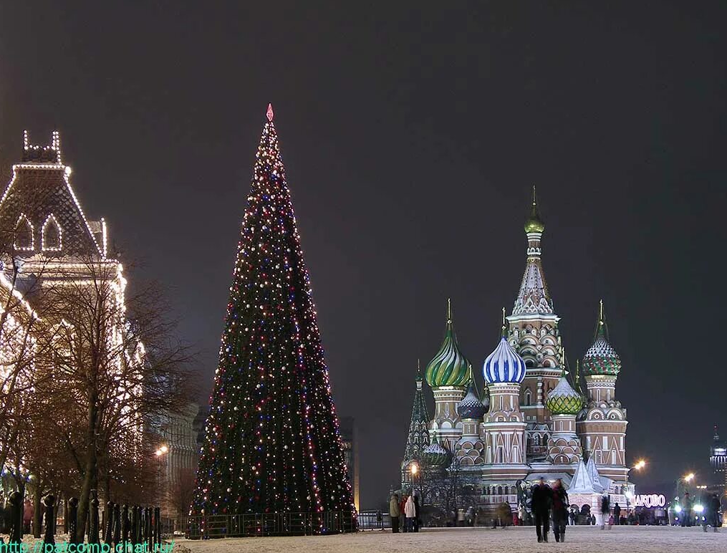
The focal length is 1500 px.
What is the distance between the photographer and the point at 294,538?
40.3m

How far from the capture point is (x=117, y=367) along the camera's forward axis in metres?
39.3

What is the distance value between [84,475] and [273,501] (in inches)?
352

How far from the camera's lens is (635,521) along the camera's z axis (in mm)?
76744

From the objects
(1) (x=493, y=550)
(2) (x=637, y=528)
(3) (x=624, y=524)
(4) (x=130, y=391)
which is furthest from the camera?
(3) (x=624, y=524)

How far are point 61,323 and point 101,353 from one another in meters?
2.23

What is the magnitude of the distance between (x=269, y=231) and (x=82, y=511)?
62.5ft

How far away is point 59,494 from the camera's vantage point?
171ft

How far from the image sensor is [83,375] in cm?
3519

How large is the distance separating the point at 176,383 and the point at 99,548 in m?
16.1

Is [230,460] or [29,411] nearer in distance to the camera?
[29,411]

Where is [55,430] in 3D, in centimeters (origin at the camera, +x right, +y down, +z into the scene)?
(-736, 367, 3588)

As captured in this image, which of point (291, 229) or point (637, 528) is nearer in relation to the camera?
point (291, 229)

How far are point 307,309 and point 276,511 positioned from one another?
6.20 meters

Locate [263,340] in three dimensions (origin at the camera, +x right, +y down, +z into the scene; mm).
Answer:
(-2946, 1897, 44438)

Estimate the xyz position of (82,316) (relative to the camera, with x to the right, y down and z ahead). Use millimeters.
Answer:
(-7128, 1007, 38033)

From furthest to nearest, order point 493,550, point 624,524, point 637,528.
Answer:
point 624,524 > point 637,528 > point 493,550

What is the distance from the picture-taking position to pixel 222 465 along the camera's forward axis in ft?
144

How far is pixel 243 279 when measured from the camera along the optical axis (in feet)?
148

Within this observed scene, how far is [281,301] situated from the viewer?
147ft

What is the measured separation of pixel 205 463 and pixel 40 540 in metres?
13.1

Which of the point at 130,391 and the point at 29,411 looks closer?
the point at 29,411

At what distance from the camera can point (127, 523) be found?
25.2 meters
